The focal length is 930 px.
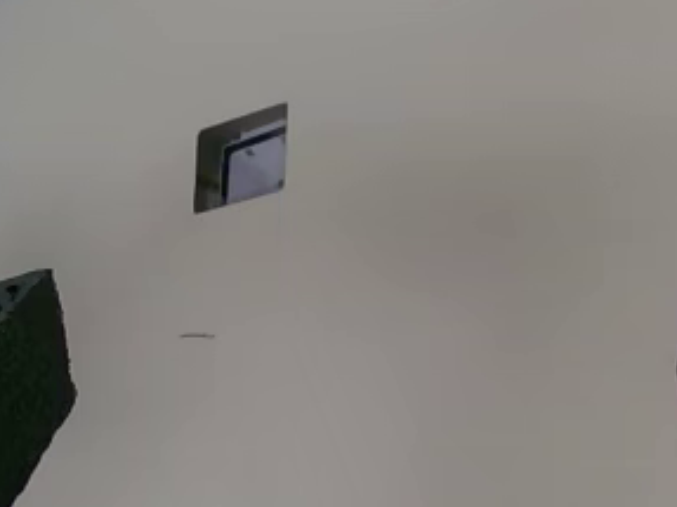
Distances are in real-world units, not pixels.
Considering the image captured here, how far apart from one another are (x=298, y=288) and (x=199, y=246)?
74mm

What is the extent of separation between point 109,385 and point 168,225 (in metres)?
0.093

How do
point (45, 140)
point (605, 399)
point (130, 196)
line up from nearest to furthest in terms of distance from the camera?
point (605, 399) → point (130, 196) → point (45, 140)

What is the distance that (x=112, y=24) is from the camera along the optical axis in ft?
2.000

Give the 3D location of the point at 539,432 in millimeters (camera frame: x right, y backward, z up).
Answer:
(82, -371, -74)

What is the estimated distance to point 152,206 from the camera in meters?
0.539

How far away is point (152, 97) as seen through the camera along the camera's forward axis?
0.567 m

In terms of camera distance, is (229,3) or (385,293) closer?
(385,293)

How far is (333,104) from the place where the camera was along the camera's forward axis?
48.6 centimetres

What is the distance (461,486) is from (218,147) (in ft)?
0.789

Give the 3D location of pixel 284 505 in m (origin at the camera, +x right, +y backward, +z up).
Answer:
(-0.025, -0.429, -0.117)

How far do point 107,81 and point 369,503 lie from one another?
32.8cm

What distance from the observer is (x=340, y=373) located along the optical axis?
1.420 feet

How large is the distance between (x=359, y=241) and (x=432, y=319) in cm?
5.9

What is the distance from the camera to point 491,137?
426 mm

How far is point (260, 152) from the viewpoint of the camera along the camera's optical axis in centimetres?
50.5

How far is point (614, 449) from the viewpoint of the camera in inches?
13.85

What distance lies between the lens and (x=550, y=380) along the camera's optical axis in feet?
1.231

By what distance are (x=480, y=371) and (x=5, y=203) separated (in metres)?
0.360

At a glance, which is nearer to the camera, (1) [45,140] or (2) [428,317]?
(2) [428,317]

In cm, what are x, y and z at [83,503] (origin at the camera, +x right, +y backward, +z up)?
(-13.5, -49.9, -13.3)

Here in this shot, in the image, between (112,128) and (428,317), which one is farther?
(112,128)

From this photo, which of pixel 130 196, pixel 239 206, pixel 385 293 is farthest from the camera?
pixel 130 196
